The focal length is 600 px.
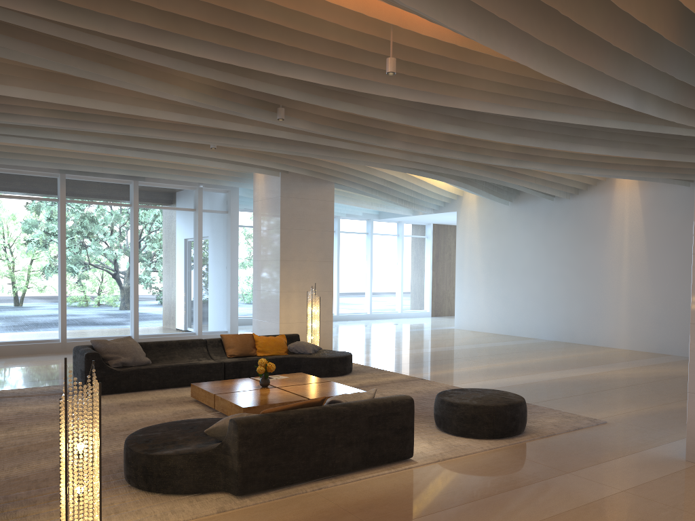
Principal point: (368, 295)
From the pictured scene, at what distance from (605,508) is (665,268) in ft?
32.5

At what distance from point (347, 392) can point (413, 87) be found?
3.53m

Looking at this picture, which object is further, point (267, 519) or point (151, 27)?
point (151, 27)

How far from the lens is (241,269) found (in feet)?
60.2

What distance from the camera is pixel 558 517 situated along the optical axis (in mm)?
4145

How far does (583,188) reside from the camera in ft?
46.3

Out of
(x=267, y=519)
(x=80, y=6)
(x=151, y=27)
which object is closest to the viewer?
(x=267, y=519)

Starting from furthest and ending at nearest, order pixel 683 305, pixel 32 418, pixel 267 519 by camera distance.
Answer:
pixel 683 305
pixel 32 418
pixel 267 519

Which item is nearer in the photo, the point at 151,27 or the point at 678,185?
the point at 151,27

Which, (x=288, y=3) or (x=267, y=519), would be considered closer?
(x=267, y=519)

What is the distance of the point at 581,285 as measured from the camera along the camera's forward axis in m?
14.5

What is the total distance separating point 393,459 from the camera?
204 inches

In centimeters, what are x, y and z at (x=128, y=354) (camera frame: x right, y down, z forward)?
(-334, 83, 839)

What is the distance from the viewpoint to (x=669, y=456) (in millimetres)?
5574

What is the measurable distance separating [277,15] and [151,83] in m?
1.79

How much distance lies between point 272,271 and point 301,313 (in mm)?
1034

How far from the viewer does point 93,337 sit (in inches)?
486

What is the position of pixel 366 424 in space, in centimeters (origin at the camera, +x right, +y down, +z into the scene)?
(-1, 107, 498)

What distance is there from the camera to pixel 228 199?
45.6 feet

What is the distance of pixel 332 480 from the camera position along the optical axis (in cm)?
478

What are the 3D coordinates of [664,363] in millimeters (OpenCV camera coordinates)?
(5628, 1305, 11427)

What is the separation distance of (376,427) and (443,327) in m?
13.6

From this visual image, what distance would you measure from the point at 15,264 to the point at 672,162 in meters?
12.5
